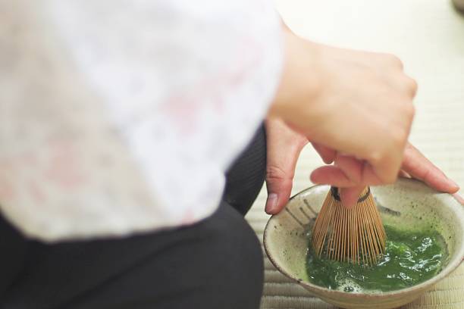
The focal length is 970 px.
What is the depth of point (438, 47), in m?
1.038
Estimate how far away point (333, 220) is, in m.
0.735
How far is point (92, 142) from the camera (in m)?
0.495
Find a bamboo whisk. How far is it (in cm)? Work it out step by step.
Pixel: (349, 229)
Opposite edges: (318, 215), (384, 246)
Span in the image = sqrt((384 - 318)**2 + (246 - 215)**2) = 73 px
Actual span ~ 5.6 cm
Depth = focal length * actual span / span in the image = 970 * 5.6 / 73 = 74.4 cm
